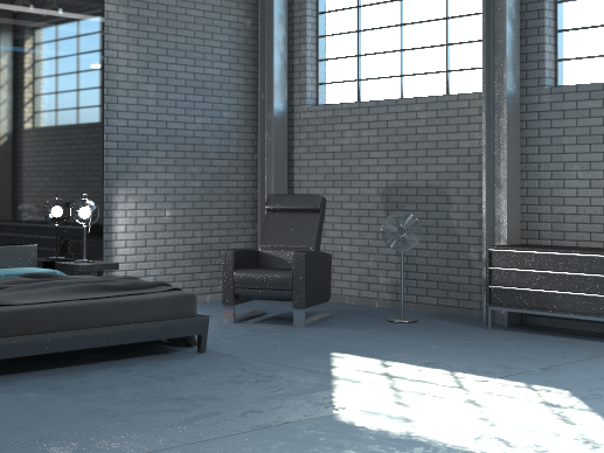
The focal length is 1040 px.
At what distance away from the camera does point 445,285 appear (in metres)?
9.59

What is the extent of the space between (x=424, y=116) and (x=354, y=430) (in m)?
5.15

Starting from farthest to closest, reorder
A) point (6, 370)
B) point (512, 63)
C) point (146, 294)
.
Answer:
1. point (512, 63)
2. point (146, 294)
3. point (6, 370)

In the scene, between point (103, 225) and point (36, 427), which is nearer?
point (36, 427)

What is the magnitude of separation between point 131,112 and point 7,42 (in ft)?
4.98

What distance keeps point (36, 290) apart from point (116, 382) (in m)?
1.12

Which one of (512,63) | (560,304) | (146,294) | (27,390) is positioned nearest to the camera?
(27,390)

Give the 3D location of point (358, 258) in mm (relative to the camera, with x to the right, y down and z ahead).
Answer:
(550, 313, 10333)

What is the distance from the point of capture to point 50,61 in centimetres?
895

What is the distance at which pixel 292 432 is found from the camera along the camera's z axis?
16.3 feet

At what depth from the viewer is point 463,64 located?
31.6 feet

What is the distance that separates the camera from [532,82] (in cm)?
889

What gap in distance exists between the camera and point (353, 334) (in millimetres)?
8267

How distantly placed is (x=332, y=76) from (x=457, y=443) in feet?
21.3

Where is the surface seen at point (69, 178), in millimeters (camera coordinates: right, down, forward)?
(-2076, -432, 9140)

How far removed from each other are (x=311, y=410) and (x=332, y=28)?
20.0 feet

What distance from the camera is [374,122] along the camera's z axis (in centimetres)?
1013

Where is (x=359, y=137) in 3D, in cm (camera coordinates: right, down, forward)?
(56, -89, 1027)

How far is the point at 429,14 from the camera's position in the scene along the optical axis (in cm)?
987

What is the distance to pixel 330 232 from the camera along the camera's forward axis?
1058 centimetres

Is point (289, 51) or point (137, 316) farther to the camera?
point (289, 51)

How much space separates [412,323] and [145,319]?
2838mm
